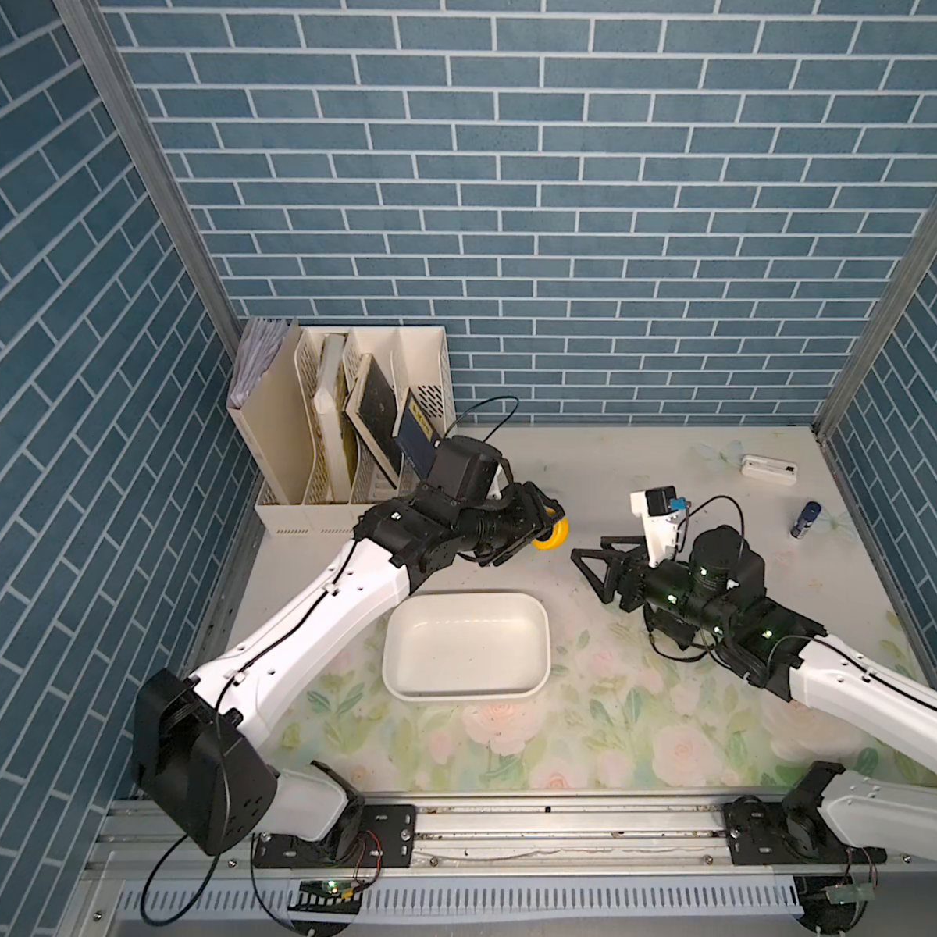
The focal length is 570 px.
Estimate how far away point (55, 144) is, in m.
0.686
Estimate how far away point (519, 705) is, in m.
0.862
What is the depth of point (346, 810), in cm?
64.9
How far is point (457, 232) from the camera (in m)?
0.944
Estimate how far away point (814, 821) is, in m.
0.656
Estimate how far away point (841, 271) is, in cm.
100.3
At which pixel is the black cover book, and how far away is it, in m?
(372, 410), 1.009 m
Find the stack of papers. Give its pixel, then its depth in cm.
(262, 339), 94.4 cm
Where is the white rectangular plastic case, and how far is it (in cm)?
(777, 471), 113.8 cm
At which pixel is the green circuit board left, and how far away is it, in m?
(329, 895), 0.726 m
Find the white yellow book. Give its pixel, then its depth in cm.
(335, 404), 89.8 cm
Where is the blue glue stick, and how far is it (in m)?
(812, 509), 0.992 m
